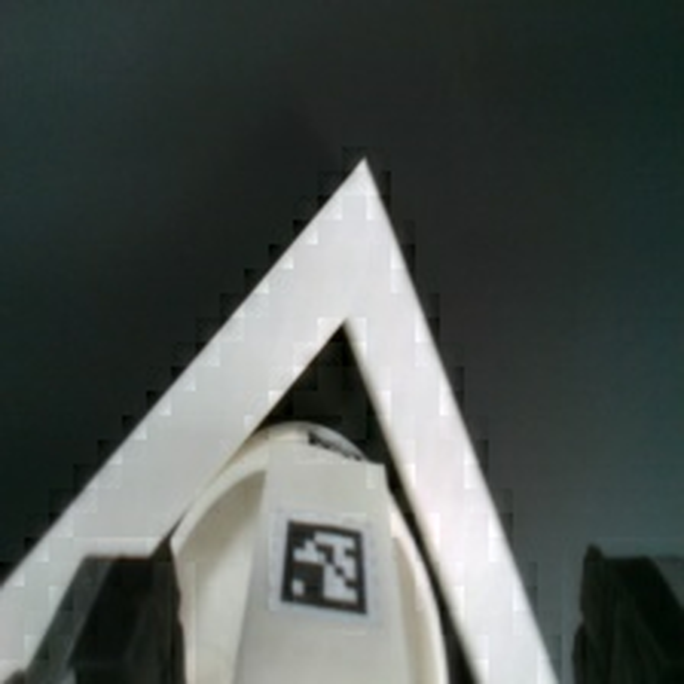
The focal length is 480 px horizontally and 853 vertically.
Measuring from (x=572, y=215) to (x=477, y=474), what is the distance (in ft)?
0.251

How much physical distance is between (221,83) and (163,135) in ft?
0.076

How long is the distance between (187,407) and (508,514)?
123 mm

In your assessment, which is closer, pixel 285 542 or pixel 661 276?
pixel 285 542

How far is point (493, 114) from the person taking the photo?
0.187 metres

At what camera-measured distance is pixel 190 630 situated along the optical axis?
167 millimetres

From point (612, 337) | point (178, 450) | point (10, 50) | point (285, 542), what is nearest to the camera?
point (285, 542)

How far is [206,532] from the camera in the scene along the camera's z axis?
0.536 ft

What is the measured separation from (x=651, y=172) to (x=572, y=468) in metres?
0.074

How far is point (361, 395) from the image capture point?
182mm

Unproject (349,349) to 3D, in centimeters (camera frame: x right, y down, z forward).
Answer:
(0.1, 0.3, 18.1)

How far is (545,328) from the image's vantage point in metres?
0.190

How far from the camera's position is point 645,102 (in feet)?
0.633

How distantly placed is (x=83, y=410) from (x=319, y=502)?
98 millimetres

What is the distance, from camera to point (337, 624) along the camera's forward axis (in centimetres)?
10.0

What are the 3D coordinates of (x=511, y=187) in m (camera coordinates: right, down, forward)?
(0.064, -0.033, 0.188)

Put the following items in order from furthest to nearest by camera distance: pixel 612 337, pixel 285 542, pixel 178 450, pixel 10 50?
pixel 612 337 → pixel 10 50 → pixel 178 450 → pixel 285 542

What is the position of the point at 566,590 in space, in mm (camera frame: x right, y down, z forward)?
(87, 57, 192)

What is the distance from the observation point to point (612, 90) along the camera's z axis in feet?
0.628

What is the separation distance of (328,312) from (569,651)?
0.127 meters

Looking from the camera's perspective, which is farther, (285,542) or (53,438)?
(53,438)

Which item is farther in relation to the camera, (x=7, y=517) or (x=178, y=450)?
(x=7, y=517)

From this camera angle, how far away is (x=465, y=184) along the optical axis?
0.186 meters
